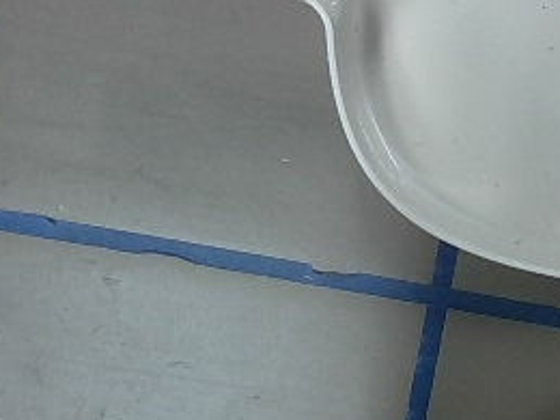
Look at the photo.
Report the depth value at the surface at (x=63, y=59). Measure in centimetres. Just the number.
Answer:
49.7
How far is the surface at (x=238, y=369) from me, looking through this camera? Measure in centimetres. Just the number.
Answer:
48.7
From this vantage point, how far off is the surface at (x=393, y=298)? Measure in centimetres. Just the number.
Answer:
48.0
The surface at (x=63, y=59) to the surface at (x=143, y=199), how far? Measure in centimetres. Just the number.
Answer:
7.7
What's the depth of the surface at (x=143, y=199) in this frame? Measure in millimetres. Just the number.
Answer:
495
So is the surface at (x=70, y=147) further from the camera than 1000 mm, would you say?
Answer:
No
